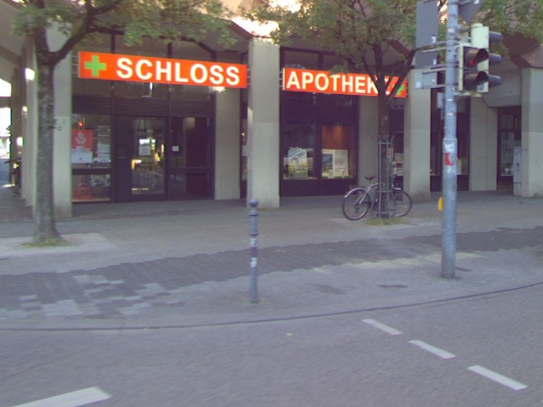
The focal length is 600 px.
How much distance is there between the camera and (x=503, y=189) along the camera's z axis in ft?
69.4

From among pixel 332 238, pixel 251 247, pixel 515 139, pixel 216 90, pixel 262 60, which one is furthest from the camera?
pixel 515 139

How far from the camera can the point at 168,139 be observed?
16758 mm

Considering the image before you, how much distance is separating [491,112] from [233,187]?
1055 cm

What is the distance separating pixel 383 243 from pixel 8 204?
1005 cm

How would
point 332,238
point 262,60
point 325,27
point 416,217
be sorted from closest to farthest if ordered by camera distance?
1. point 332,238
2. point 325,27
3. point 416,217
4. point 262,60

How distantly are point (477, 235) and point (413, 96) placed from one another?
711 centimetres

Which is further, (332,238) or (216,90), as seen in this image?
(216,90)

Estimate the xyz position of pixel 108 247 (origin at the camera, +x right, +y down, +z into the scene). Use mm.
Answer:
(-2443, 633, 9263)

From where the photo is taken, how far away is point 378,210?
12.9 metres

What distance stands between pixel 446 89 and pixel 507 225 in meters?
5.23

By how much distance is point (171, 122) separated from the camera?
55.3ft

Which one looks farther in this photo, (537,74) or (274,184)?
(537,74)

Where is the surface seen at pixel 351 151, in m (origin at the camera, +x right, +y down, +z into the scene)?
(2.70, -1.69, 19.78)

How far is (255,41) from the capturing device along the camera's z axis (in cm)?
1454

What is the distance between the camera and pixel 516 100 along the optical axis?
20251mm

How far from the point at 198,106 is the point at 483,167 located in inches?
436

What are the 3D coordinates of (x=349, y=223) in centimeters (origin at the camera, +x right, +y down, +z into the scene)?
(159, 38, 1202)

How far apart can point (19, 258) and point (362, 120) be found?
12.9 meters

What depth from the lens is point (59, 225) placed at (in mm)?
11650

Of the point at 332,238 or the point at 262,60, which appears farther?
the point at 262,60

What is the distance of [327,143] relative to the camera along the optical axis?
19517 mm

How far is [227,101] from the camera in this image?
17206 millimetres
